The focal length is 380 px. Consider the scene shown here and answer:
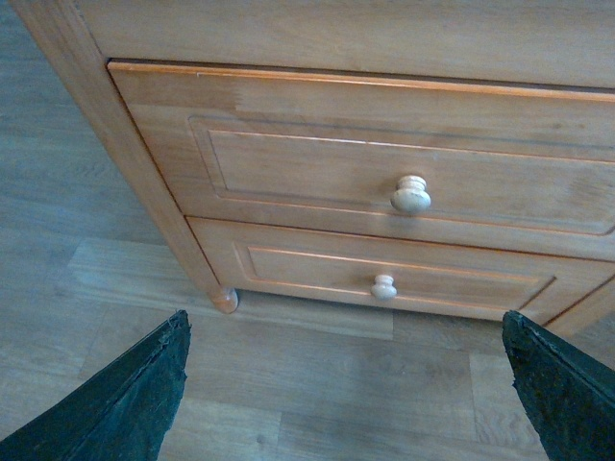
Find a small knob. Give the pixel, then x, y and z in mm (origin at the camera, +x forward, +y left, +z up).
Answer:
(383, 286), at (358, -71, -48)

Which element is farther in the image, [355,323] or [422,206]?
[355,323]

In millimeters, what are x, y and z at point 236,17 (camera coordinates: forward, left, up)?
(179, 34, 103)

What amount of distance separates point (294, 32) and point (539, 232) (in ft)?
0.726

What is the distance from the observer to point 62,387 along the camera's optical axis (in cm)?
50.8

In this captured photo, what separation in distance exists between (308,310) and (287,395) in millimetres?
118

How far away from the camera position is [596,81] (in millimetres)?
179

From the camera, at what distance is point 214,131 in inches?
9.54

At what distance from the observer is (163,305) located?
566 millimetres

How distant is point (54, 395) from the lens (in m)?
0.502

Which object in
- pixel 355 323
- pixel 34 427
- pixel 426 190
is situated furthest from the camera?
pixel 355 323

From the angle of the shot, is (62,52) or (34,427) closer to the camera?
(34,427)

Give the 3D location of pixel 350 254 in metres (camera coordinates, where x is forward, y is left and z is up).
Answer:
(0.347, -0.038, -0.018)

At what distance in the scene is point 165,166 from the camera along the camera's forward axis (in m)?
0.280

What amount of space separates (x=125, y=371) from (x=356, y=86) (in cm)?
17.5

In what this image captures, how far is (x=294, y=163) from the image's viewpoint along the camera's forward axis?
0.256 m

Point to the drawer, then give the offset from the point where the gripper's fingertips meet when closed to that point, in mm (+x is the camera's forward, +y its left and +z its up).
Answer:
(317, 168), offset (156, 2, 67)

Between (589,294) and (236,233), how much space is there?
0.325 metres

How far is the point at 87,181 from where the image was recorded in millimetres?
713
